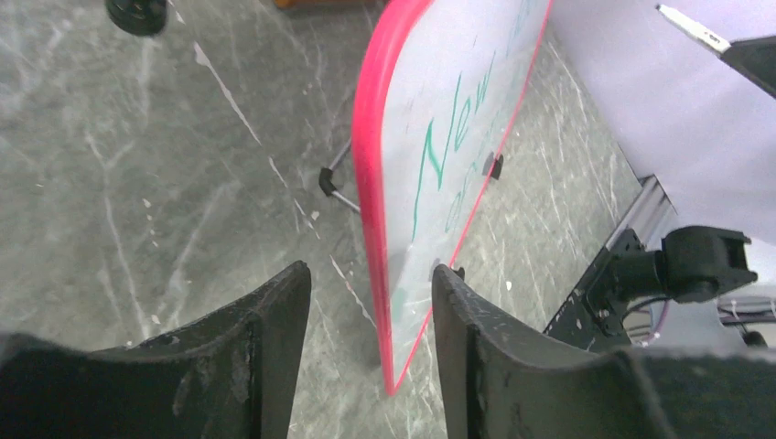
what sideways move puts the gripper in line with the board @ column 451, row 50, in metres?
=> 0.026 m to the right
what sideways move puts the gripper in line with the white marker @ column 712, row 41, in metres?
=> 0.256 m to the right
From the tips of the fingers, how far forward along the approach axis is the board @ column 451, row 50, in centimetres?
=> 4.0 cm
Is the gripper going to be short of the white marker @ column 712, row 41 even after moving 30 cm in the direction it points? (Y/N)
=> N
